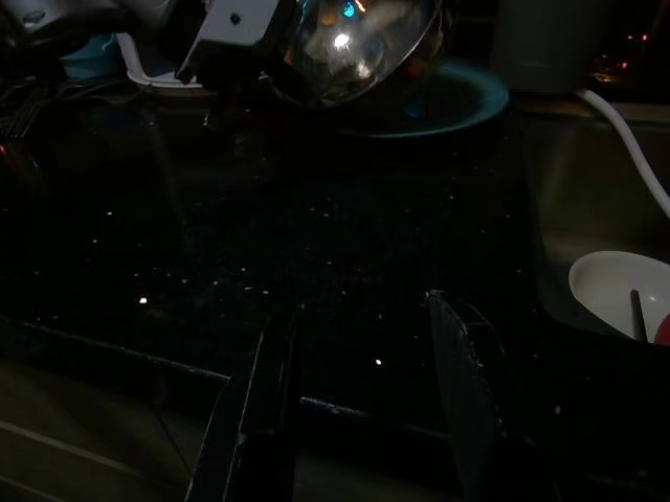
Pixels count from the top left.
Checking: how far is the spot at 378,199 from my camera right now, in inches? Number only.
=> 12
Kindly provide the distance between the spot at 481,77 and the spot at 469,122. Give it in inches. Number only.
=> 5
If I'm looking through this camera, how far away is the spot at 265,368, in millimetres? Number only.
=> 78
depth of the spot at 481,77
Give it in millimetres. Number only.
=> 462
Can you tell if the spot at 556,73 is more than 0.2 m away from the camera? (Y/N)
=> Y
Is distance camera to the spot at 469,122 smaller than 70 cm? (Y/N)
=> Y
